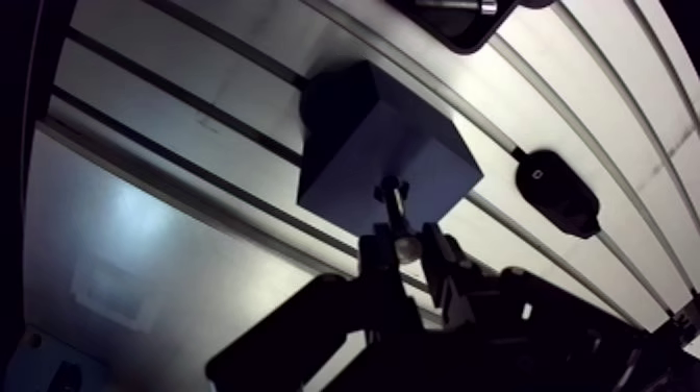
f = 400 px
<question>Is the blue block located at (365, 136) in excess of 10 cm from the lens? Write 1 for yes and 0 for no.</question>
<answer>1</answer>
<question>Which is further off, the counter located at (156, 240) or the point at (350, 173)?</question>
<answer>The counter located at (156, 240).</answer>
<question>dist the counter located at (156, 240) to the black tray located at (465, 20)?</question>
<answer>28.6 cm.</answer>
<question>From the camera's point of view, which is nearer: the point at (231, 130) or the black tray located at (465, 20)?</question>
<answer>The black tray located at (465, 20).</answer>
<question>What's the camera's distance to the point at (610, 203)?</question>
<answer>30.7 cm.</answer>
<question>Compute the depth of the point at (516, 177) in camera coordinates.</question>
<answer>29.1 cm.</answer>
